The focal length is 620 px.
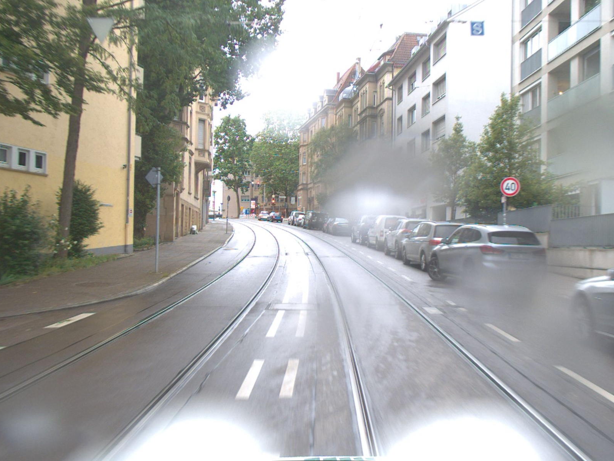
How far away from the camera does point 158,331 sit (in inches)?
354

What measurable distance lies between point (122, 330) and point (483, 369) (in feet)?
16.5

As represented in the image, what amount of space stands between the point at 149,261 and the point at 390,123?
46.0 metres

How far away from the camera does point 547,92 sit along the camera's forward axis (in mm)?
30908

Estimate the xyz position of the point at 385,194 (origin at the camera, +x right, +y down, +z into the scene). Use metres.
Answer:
(7.61, -3.29, 59.53)

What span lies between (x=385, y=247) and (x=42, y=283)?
58.4 feet

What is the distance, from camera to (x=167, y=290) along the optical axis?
14.4 metres

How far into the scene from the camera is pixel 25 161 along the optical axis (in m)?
20.7

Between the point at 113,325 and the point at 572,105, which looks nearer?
the point at 113,325

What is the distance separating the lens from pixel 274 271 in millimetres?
19518

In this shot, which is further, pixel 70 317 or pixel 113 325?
pixel 70 317

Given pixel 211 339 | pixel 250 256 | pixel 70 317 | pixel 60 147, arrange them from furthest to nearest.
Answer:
1. pixel 250 256
2. pixel 60 147
3. pixel 70 317
4. pixel 211 339

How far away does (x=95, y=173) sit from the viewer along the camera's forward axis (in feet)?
78.2

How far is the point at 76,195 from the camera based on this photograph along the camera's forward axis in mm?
20985

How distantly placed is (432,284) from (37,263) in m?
10.5

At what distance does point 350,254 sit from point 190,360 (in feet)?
70.1

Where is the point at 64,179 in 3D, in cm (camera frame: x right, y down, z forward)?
(-863, -172, 2226)

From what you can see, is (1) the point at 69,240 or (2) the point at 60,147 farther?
(2) the point at 60,147

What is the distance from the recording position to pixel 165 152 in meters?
34.4

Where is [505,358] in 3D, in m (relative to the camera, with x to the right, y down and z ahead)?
(2.37, 1.45, 7.34)

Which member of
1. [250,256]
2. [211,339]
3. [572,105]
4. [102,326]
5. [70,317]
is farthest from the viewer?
[572,105]

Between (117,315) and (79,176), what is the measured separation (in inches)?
547

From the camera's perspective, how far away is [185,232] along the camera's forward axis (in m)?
43.0
